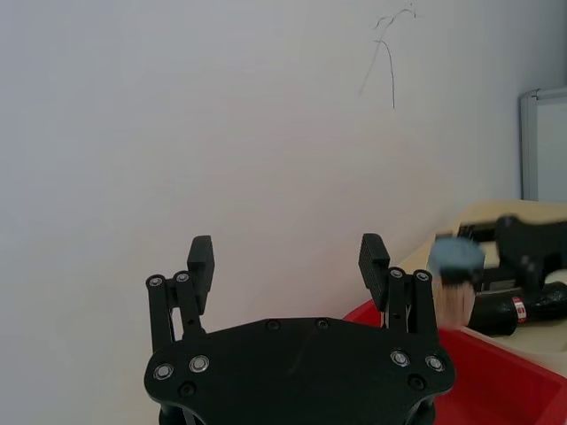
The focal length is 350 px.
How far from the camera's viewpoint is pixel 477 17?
26.07 inches

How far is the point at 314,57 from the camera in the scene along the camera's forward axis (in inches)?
17.88

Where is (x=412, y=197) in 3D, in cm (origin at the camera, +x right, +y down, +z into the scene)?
(24.0, -3.2, 64.4)

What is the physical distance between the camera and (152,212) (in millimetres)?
374

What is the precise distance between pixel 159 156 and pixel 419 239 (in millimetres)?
516

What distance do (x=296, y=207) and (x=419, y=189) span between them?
0.946 ft

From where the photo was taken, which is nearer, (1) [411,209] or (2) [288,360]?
(2) [288,360]

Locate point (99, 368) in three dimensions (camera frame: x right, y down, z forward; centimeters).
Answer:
(-19.5, 16.5, 36.7)

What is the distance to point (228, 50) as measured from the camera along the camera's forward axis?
0.384 metres

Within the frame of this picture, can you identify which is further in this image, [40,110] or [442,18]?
[442,18]

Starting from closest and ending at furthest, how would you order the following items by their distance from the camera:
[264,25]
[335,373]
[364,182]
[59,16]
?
[335,373] < [59,16] < [264,25] < [364,182]

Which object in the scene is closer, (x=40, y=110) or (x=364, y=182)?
(x=40, y=110)

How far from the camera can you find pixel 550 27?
2.782ft

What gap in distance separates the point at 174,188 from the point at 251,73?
6.32 inches

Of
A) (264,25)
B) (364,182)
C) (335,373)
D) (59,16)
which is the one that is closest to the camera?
(335,373)

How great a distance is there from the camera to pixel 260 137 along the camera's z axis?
43.1 cm

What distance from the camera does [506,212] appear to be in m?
0.636

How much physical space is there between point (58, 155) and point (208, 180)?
14.8 cm

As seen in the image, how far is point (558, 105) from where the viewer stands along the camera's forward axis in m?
0.761

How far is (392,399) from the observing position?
9.5 centimetres

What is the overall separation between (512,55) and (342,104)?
540 mm

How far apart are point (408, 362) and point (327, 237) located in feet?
1.415

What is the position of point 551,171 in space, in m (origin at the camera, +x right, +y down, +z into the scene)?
(0.632, -0.100, 0.810)
